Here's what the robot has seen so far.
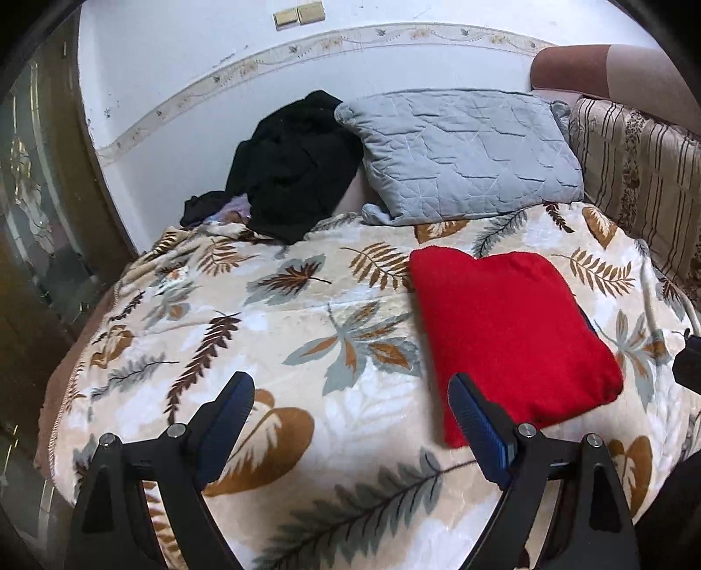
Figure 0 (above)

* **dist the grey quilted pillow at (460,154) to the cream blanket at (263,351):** 522 millimeters
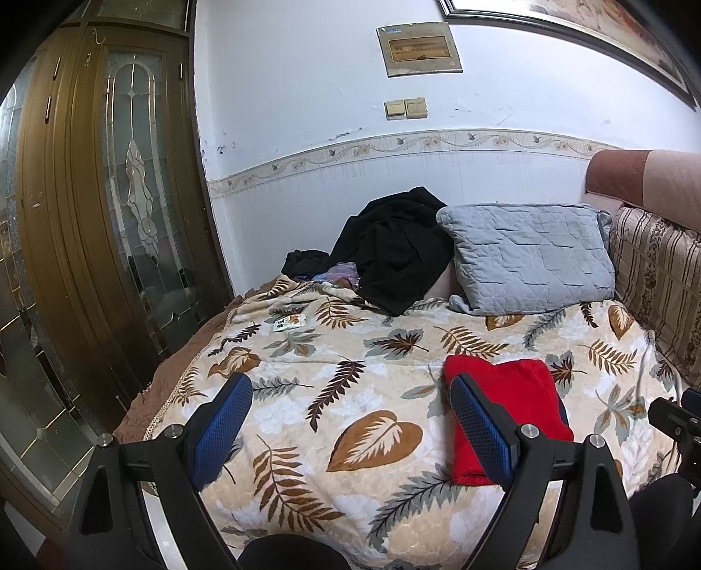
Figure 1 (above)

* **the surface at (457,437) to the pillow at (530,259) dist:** 567 millimeters
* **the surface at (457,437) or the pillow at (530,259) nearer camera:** the surface at (457,437)
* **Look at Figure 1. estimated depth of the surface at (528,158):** 813 millimeters
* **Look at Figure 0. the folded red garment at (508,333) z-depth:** 213 millimeters
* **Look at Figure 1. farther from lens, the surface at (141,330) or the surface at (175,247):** the surface at (175,247)
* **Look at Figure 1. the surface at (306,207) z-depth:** 1193 millimeters
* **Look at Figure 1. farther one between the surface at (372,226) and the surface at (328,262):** the surface at (328,262)
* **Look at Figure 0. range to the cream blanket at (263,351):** 331 millimeters
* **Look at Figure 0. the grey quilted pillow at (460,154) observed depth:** 464 millimeters
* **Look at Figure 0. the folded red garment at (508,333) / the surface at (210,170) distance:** 1103 millimeters
